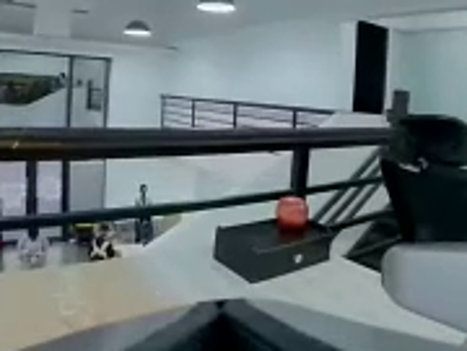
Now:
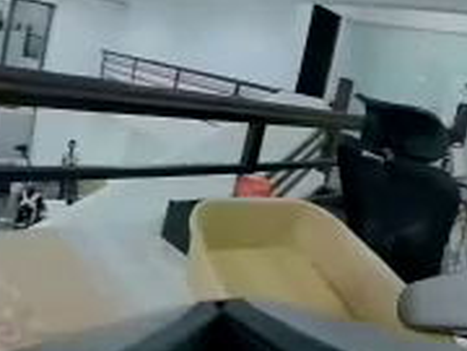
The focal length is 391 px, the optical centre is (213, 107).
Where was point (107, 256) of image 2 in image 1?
[171, 278]
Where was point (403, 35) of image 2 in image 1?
[454, 36]
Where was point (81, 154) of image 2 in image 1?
[153, 195]
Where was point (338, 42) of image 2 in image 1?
[389, 55]
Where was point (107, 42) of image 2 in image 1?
[164, 87]
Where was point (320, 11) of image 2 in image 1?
[365, 27]
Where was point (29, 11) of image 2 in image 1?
[87, 67]
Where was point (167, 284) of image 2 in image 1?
[216, 295]
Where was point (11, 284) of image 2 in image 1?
[88, 302]
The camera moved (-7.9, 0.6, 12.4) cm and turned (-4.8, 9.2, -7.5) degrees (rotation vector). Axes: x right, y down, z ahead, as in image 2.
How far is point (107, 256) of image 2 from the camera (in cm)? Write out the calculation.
Match in image 1: (171, 278)
Lens distortion: too large to triangulate
Estimated depth ≈ 63.1 cm
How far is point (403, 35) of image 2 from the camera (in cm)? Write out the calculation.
Match in image 1: (454, 36)
Lens distortion: too large to triangulate
Estimated depth ≈ 537.0 cm
